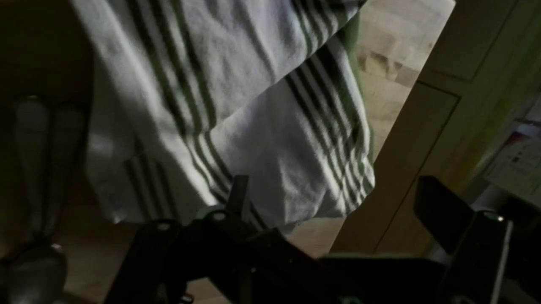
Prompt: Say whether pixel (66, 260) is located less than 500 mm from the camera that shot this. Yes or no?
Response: Yes

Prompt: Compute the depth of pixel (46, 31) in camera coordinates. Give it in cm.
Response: 20.0 cm

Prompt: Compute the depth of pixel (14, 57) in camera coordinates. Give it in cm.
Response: 19.9 cm

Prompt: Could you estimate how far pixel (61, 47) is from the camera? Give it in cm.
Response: 20.8 cm

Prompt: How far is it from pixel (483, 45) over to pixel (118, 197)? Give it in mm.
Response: 728 mm

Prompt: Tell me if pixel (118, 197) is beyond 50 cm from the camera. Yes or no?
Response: No

